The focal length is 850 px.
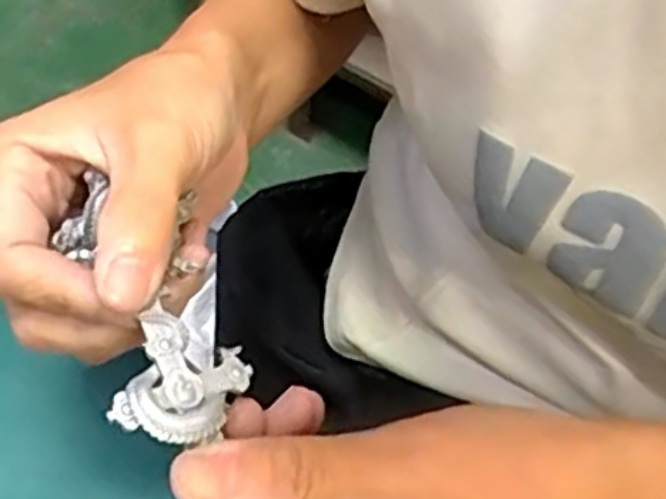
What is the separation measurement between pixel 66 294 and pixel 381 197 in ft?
0.92

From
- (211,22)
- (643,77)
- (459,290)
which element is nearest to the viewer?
(643,77)

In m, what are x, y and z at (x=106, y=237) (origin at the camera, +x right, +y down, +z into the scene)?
(-0.056, -0.003, 0.208)

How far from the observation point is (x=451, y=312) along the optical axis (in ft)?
1.32

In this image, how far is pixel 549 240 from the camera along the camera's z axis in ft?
0.93

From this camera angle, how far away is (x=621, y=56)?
243 millimetres

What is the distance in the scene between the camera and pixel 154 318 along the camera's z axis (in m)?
0.21

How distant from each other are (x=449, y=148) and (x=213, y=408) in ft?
0.47

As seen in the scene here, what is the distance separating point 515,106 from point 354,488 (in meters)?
0.13

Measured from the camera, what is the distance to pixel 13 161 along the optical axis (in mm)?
227

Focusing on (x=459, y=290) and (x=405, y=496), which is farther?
(x=459, y=290)

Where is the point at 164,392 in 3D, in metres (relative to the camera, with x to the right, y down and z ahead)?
(-0.039, 0.034, 0.198)

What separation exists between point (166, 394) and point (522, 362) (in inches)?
8.98

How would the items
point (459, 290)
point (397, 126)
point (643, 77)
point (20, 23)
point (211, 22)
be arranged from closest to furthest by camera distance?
point (643, 77) → point (211, 22) → point (459, 290) → point (397, 126) → point (20, 23)

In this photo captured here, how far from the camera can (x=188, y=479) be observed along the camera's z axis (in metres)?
0.18

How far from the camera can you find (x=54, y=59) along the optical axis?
1.38 metres

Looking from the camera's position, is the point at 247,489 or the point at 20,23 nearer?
the point at 247,489

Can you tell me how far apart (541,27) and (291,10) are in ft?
0.44

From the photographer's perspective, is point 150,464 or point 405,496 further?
point 150,464

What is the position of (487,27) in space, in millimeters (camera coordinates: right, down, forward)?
(46, -66, 257)

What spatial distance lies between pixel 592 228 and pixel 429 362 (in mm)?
170

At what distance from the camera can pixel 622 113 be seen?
0.821 ft

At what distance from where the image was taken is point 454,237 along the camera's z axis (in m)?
0.40
